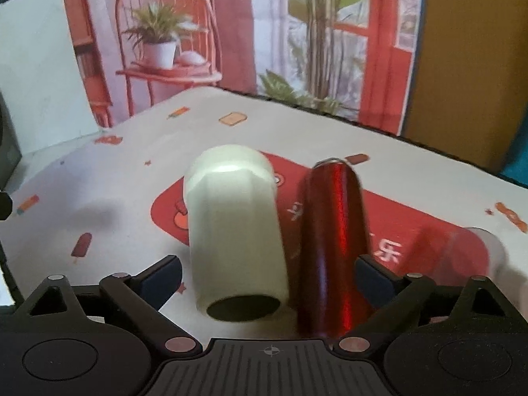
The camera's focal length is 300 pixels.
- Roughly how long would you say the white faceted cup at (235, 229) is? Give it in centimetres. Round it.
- Probably 14 centimetres.
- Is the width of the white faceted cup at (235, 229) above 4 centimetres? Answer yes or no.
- yes
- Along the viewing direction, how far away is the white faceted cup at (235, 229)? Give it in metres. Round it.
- I'd say 0.19 metres.
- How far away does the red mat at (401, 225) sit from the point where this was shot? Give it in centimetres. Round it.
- Somewhere near 27 centimetres.
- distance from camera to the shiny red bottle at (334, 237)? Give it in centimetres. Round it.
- Roughly 21 centimetres.
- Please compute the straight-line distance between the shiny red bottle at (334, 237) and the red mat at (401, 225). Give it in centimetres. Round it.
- Looks like 10 centimetres.
